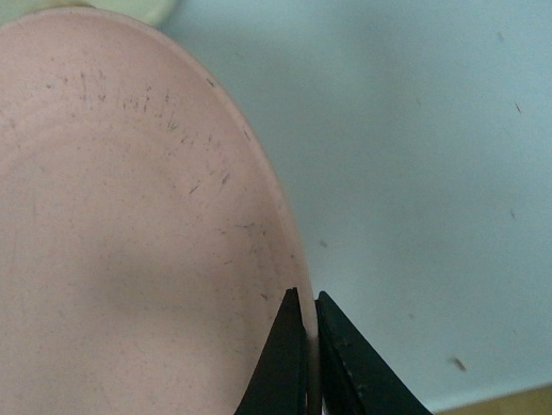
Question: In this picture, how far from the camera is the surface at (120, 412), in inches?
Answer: 5.3 in

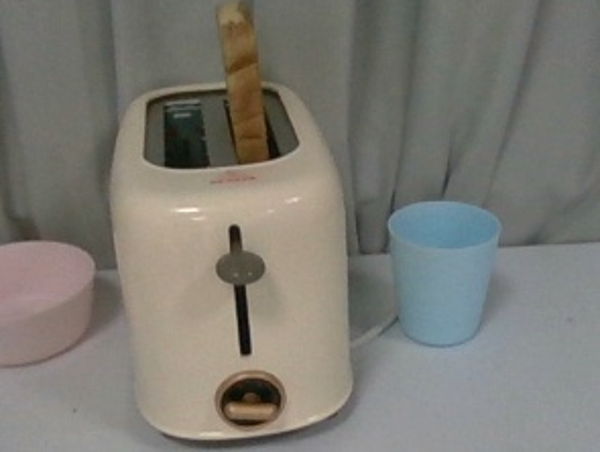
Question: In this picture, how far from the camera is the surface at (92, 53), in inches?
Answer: 23.5 in

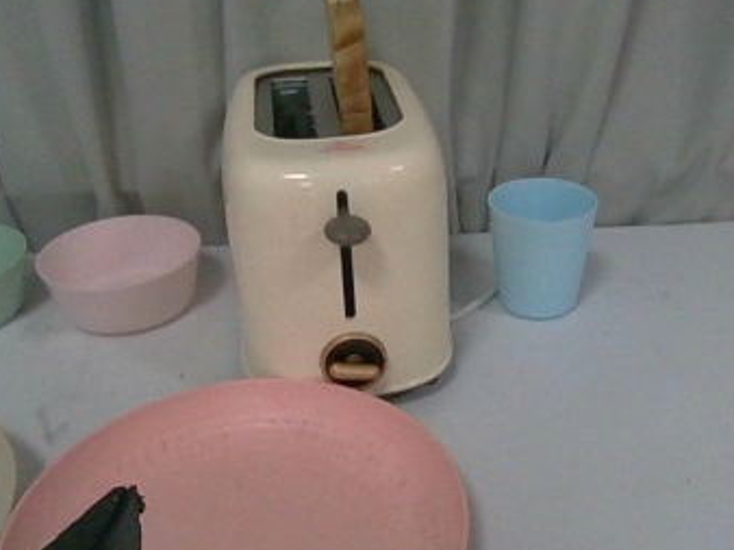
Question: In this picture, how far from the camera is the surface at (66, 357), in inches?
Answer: 24.5 in

